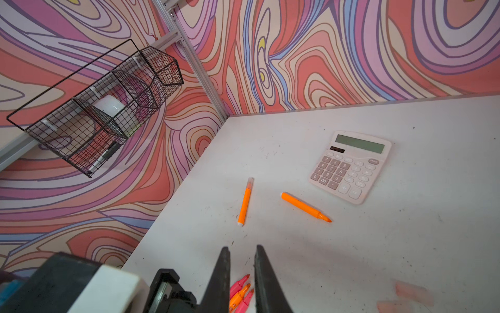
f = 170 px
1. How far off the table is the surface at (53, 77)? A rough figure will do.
437 millimeters
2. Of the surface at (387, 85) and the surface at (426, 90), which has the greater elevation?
The surface at (387, 85)
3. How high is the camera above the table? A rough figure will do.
375 millimeters
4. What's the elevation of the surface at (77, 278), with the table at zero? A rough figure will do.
325 millimeters
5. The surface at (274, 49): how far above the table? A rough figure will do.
198 millimeters
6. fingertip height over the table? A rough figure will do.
285 millimeters
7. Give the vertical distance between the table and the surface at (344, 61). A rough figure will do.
114 millimeters
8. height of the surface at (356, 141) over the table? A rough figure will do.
36 millimeters
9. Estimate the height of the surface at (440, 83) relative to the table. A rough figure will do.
15 millimeters
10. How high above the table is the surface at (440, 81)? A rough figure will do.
20 millimeters
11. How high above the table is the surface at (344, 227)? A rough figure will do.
0 millimeters
